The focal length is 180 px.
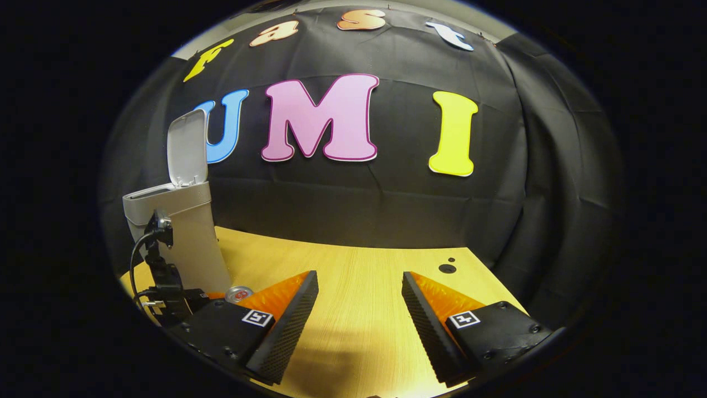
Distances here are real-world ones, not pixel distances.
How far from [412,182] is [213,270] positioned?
0.60m

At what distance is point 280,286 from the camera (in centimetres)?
10.7

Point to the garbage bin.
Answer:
(184, 232)

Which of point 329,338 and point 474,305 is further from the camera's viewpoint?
point 329,338

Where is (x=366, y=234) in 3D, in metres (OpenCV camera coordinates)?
(0.046, 0.138, 0.596)

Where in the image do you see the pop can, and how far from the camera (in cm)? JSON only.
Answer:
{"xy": [238, 294], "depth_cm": 28.6}

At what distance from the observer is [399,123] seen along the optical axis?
46.1cm

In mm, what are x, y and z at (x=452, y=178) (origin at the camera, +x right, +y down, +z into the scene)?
(317, -78, 505)

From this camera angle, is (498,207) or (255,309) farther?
(498,207)

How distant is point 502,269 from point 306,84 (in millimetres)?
1185

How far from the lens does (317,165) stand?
515 millimetres

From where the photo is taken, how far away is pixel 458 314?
61 millimetres

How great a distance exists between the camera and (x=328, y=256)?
1.789 ft

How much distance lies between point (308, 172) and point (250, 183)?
22.8cm

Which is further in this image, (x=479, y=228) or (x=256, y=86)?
(x=479, y=228)

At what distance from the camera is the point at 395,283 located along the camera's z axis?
41.6cm

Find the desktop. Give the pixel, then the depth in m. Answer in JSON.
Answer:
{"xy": [359, 266], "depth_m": 0.492}

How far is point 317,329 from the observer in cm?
25.1

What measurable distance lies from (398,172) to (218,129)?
0.68m

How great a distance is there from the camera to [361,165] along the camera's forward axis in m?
0.51
